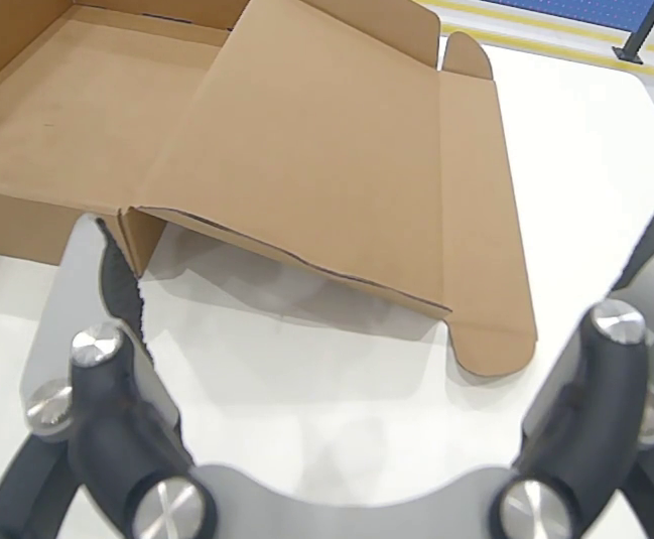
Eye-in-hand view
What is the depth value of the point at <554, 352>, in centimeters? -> About 32.0 cm from the camera.
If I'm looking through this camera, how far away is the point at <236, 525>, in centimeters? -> About 6.3 cm from the camera.
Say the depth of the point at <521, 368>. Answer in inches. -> The camera is 11.6 in from the point at <521, 368>.
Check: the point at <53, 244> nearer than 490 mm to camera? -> yep
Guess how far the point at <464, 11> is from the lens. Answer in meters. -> Roughly 2.233 m.
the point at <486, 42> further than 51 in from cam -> yep
